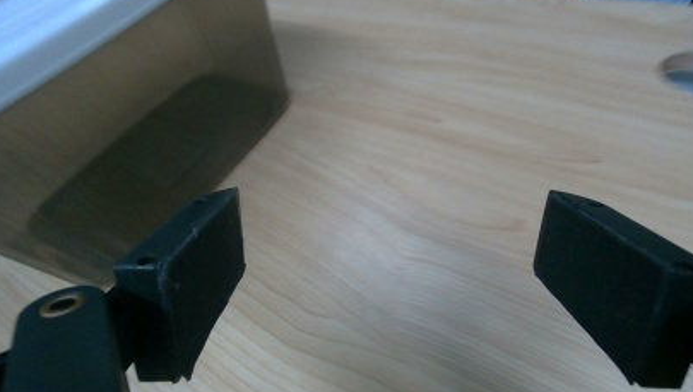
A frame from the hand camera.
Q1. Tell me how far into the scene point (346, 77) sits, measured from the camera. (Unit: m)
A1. Estimated at 0.31 m.

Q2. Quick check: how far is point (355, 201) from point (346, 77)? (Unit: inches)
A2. Close to 5 in.

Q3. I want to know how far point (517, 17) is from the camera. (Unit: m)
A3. The camera is 0.32 m from point (517, 17).

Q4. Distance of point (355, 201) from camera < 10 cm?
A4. no

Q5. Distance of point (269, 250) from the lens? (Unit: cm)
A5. Close to 22 cm.

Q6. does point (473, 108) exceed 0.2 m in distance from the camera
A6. yes

